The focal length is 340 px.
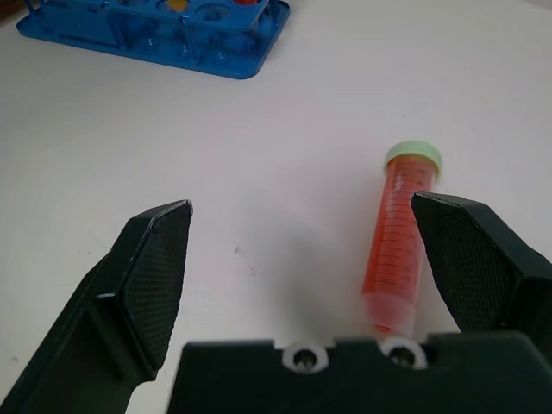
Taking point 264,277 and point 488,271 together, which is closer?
point 488,271

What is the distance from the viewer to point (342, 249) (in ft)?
0.64

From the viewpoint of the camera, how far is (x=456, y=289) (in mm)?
79

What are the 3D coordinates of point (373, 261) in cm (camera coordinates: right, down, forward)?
(5.0, 2.8, 16.8)

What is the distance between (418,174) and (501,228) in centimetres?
12.3

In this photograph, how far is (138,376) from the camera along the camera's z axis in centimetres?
6.9

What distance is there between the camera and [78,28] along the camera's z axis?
302 mm

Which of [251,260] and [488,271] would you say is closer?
[488,271]

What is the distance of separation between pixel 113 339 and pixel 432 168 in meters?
0.18

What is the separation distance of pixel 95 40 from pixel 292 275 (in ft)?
0.93

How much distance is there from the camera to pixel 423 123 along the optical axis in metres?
0.25

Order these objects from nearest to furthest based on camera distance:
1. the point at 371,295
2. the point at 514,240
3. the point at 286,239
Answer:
the point at 514,240
the point at 371,295
the point at 286,239

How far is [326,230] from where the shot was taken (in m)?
0.20

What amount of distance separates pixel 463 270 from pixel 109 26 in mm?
329

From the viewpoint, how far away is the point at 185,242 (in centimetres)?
9.5

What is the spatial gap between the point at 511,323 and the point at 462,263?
0.65 inches

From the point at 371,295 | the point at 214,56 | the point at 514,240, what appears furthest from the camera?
the point at 214,56

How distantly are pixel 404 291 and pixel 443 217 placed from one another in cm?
8.2

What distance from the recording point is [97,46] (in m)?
0.31

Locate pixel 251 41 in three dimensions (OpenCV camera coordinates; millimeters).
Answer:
(-18, -143, 295)

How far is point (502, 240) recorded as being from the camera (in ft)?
0.22

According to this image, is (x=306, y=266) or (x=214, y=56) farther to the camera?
(x=214, y=56)

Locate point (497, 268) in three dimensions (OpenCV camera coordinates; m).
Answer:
(0.044, 0.012, 0.065)
